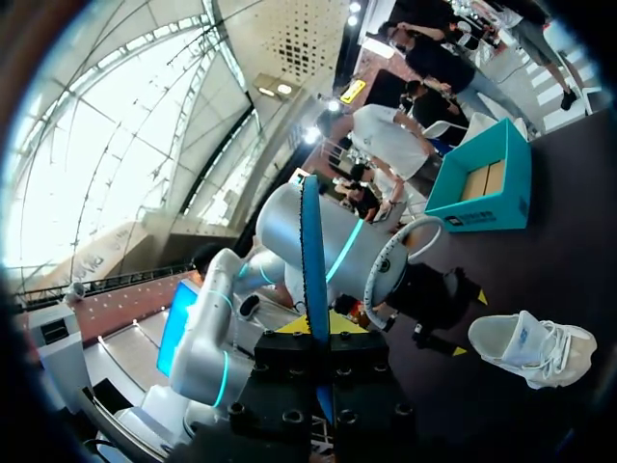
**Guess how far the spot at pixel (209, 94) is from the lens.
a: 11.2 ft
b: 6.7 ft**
a

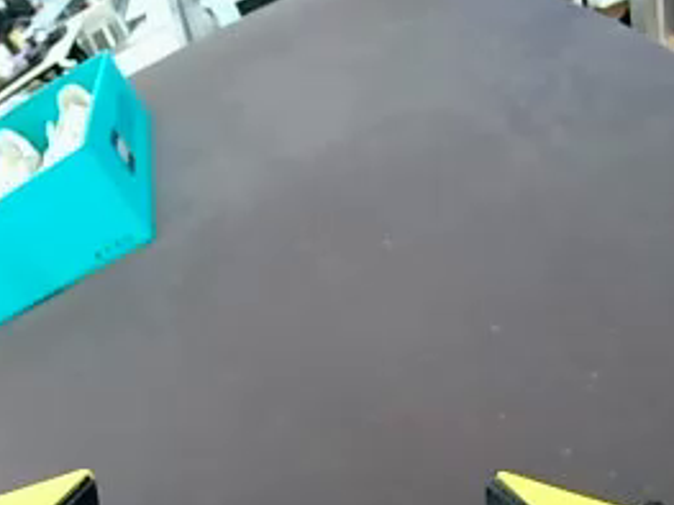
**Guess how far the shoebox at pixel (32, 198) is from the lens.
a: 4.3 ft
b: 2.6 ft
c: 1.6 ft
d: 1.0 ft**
c

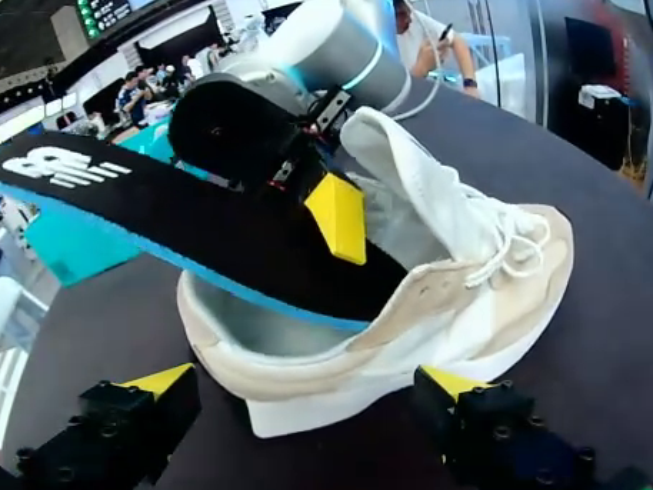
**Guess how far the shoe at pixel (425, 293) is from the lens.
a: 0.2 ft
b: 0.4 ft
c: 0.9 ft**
b

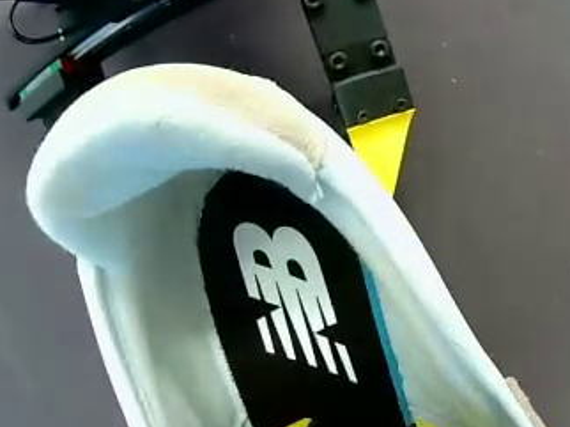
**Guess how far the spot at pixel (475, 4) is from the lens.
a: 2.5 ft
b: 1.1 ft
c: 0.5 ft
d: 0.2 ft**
c

